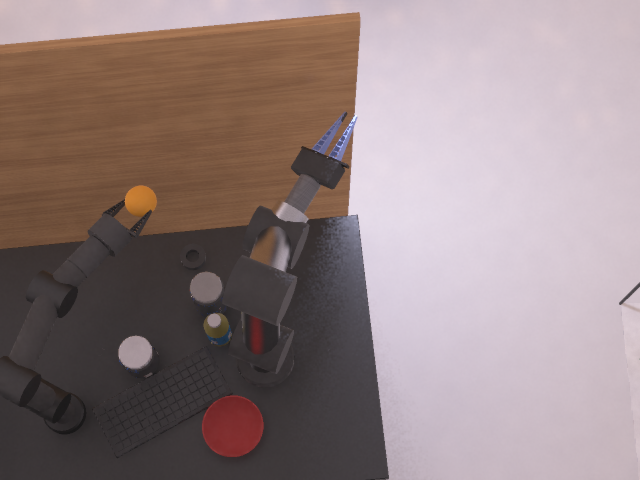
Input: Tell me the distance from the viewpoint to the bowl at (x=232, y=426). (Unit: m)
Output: 2.51 m
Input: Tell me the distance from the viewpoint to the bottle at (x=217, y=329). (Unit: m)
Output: 2.47 m
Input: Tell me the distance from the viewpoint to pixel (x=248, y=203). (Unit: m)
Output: 3.11 m
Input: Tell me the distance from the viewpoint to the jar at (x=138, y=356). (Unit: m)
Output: 2.47 m
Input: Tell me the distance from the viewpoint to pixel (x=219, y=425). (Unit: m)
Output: 2.52 m
